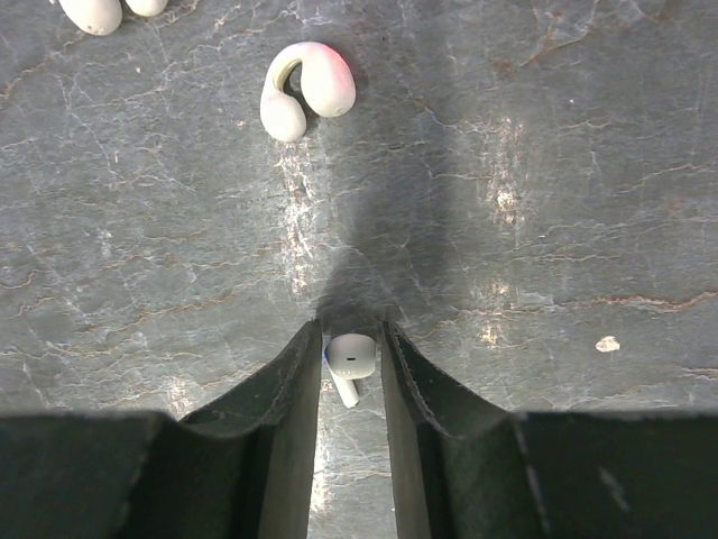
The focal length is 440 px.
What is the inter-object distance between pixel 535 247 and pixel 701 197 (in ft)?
0.151

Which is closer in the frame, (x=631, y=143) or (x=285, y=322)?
(x=631, y=143)

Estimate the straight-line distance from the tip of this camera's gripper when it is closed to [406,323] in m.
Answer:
0.019

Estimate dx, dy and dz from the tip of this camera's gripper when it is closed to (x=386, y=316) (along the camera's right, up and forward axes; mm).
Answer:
(12, 5, 1)

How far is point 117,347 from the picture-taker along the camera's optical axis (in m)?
0.171

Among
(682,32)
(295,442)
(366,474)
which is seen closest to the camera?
(295,442)

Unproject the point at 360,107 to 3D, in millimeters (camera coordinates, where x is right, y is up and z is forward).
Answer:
(1, 46, 125)

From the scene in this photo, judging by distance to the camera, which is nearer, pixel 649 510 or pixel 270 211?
pixel 649 510

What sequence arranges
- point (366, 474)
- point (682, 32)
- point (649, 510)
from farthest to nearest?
1. point (366, 474)
2. point (682, 32)
3. point (649, 510)

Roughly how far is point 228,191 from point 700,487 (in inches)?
5.27

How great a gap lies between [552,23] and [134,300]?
0.160m

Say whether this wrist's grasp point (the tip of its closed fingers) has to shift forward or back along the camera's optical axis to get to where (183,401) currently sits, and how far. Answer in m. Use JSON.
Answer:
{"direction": "forward", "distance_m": 0.029}

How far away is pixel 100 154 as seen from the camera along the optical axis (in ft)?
0.463

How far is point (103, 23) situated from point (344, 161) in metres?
0.074

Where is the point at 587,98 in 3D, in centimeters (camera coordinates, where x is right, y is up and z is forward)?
(6.2, 4.6, 11.6)

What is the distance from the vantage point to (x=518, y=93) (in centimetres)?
11.8

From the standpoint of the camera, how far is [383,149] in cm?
12.9

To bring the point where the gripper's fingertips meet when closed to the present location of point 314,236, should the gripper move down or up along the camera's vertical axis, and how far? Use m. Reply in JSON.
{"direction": "up", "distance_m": 0.032}

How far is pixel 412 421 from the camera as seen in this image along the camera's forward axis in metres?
0.071

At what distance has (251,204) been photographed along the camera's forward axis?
141 millimetres

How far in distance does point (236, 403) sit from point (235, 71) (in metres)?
0.094

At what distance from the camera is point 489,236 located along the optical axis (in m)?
0.134

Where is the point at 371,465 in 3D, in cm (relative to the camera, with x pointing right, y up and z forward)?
(0.6, -7.9, 17.7)

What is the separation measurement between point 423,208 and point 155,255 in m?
0.094

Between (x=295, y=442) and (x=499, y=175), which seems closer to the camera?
(x=295, y=442)

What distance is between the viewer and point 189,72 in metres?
0.127

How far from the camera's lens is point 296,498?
8.7 centimetres
